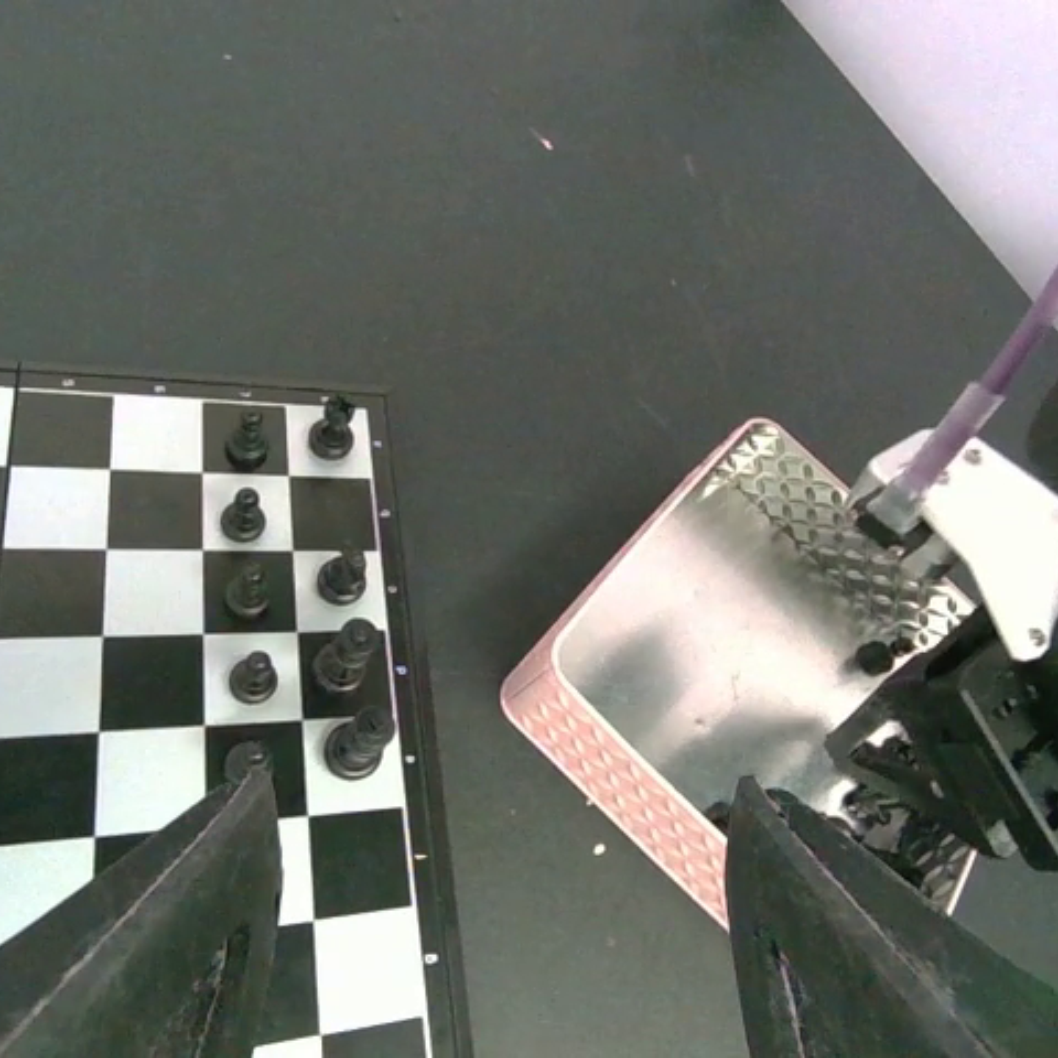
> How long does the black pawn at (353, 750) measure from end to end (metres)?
About 0.027 m.
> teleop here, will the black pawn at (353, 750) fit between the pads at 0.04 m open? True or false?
true
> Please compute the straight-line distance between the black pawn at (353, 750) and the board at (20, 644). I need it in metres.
Straight line: 0.110 m.
